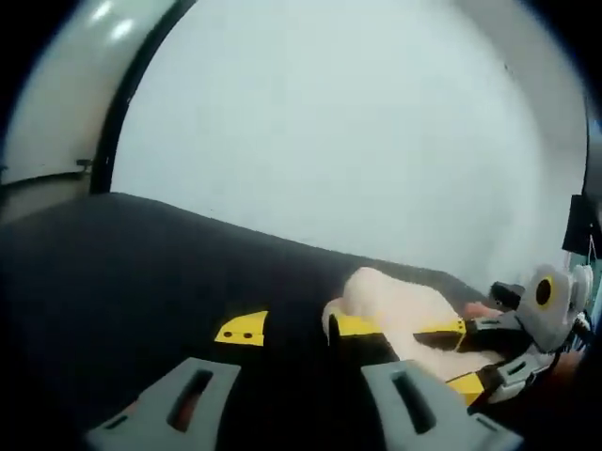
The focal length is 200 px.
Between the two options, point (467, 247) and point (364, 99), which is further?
point (467, 247)

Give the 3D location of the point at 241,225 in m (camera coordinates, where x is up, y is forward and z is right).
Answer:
(0.000, 0.473, -0.160)

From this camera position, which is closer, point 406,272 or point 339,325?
point 339,325

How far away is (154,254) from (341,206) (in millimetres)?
430

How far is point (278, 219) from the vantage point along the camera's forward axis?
1.601 ft

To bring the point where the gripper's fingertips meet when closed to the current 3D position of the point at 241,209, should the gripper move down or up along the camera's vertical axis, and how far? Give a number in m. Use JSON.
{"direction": "up", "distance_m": 0.089}

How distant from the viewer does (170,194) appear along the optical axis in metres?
0.41

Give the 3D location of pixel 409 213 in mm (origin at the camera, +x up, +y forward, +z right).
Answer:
(34, 548, 313)

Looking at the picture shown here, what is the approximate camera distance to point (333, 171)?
0.48 m

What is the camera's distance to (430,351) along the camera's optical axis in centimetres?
13.2

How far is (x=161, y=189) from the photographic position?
0.40 metres

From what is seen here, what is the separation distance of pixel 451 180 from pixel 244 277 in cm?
68.8

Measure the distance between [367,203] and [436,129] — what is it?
1.187 feet

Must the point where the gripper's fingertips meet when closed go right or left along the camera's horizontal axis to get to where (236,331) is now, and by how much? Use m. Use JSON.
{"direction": "left", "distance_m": 0.030}

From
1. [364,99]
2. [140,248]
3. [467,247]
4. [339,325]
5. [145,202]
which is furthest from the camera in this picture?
[467,247]

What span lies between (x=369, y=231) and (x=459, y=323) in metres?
0.41

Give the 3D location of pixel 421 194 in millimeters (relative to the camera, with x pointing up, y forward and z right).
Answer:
(92, 538, 357)

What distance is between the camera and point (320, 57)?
392 millimetres

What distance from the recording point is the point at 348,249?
21.40 inches

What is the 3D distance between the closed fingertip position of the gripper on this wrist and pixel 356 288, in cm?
6.8

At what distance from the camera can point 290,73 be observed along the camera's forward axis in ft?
1.29

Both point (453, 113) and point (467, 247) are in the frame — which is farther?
point (467, 247)

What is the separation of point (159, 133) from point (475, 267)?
1.29 meters

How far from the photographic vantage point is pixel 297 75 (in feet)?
1.31

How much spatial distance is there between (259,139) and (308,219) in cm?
23.2

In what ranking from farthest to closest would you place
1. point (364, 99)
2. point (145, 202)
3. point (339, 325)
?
point (364, 99) > point (145, 202) > point (339, 325)

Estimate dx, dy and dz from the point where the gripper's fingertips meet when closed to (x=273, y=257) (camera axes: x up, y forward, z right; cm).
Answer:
(-0.8, 22.1, -5.6)
